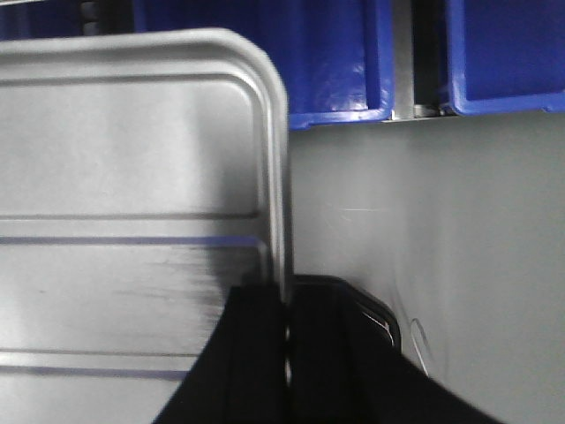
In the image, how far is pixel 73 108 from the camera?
13.2 centimetres

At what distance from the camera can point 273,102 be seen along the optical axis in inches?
4.90

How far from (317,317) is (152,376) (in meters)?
0.07

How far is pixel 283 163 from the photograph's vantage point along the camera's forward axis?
0.13 metres

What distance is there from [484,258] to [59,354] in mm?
946

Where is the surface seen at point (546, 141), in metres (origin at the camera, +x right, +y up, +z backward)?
(0.540, 0.114, -0.901)

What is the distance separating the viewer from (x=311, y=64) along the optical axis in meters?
0.79

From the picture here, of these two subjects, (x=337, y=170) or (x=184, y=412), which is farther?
(x=337, y=170)

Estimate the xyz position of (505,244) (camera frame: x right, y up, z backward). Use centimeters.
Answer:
(47.9, -10.0, -94.5)

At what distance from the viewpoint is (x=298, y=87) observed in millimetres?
800

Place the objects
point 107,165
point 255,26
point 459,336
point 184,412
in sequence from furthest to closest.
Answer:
point 459,336 → point 255,26 → point 107,165 → point 184,412

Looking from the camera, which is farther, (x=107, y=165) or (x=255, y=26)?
(x=255, y=26)

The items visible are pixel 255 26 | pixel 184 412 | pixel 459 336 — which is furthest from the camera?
pixel 459 336

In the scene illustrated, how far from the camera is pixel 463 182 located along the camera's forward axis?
0.93 meters

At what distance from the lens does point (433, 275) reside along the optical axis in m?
0.96

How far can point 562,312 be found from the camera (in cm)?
69.1

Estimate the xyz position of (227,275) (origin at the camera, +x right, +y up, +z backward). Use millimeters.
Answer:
(-17, -24, -136)

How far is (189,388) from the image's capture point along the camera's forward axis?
79 millimetres

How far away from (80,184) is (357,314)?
92 millimetres

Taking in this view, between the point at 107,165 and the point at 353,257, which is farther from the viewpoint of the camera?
the point at 353,257

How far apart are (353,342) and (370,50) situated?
0.68m

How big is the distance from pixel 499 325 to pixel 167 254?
1.00 meters

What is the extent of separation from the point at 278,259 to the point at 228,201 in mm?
23
